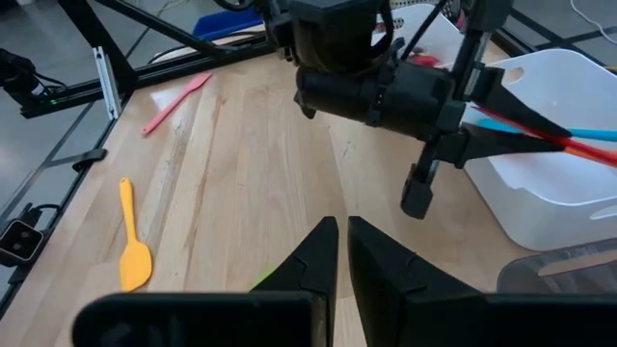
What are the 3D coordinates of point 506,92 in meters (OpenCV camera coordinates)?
(0.144, -0.061, 0.227)

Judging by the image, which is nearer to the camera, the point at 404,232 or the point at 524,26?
the point at 404,232

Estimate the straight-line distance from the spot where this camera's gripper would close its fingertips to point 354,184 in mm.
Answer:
282

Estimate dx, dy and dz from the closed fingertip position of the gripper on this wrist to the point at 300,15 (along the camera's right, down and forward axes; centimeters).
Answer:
(-1.7, -12.2, 9.3)

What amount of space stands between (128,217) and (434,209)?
15.60 inches

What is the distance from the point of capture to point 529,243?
27.6 cm

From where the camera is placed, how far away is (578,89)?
32.6cm

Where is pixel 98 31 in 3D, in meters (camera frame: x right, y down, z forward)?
(-0.431, -0.295, 0.632)

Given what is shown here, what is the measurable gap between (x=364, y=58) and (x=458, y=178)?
200 mm

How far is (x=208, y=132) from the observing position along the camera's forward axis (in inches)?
21.13

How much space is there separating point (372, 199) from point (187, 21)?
11.306ft

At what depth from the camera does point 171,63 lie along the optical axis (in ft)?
2.393

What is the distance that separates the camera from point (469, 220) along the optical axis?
0.321m

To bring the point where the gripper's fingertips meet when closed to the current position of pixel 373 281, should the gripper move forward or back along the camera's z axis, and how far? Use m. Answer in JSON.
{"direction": "back", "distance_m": 0.034}

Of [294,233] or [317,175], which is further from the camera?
[317,175]

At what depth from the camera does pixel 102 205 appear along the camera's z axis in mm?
467

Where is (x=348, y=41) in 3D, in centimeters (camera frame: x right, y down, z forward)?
(2.7, -9.3, 21.8)

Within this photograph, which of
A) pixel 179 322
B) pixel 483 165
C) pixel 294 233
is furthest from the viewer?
pixel 294 233

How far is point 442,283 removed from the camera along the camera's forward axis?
0.061 meters

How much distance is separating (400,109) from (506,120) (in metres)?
0.079

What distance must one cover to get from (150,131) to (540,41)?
2281 millimetres

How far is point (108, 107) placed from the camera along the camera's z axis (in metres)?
0.657

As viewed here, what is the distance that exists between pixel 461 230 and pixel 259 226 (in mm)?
222

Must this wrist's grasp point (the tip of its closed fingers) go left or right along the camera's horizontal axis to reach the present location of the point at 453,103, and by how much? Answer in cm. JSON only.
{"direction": "right", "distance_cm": 9.7}

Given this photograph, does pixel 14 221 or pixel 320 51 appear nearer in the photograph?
pixel 320 51

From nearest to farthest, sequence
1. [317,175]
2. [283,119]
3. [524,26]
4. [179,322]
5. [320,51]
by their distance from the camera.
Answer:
[179,322] < [320,51] < [317,175] < [283,119] < [524,26]

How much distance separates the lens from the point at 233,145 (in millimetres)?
497
